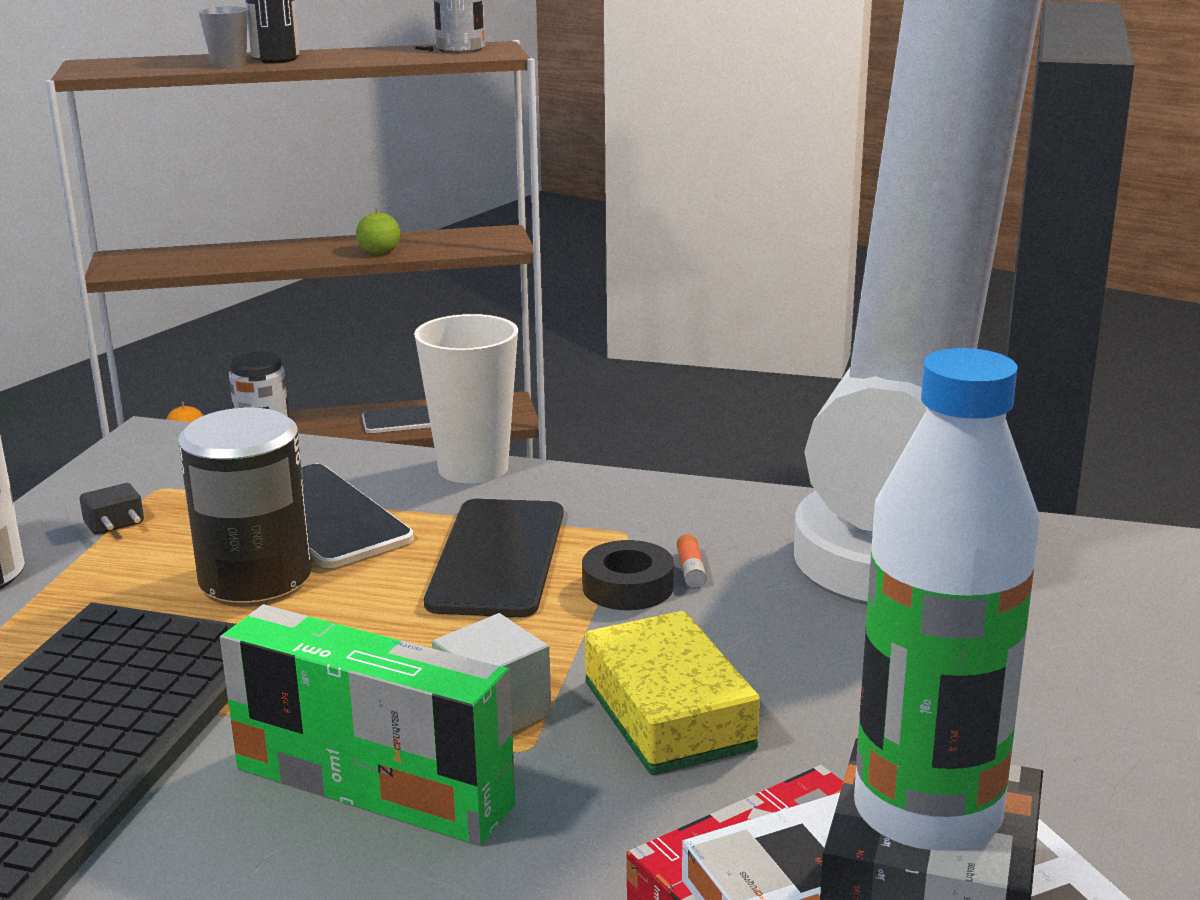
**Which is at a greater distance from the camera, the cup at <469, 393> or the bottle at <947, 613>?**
Looks like the cup.

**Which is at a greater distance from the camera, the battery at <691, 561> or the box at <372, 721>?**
Looks like the battery.

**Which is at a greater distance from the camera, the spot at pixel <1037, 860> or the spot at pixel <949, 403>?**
Looks like the spot at pixel <1037, 860>.

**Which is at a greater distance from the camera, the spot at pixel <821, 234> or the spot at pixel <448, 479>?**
Looks like the spot at pixel <821, 234>.

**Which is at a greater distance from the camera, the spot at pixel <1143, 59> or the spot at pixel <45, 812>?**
Looks like the spot at pixel <1143, 59>.

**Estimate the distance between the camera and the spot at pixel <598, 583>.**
The spot at pixel <598, 583> sits about 97.1 cm away.

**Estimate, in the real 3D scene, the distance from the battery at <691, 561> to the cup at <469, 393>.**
Roughly 21.9 cm.

